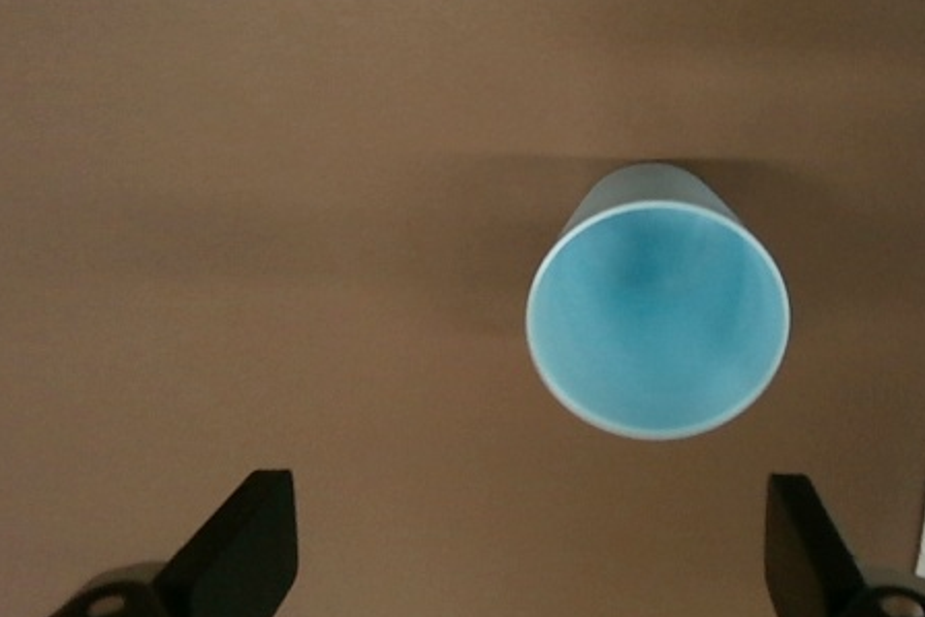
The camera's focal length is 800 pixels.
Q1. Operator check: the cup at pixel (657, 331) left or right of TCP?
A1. Right

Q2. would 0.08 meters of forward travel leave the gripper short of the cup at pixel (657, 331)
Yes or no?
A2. Yes

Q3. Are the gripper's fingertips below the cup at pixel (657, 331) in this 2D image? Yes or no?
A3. Yes

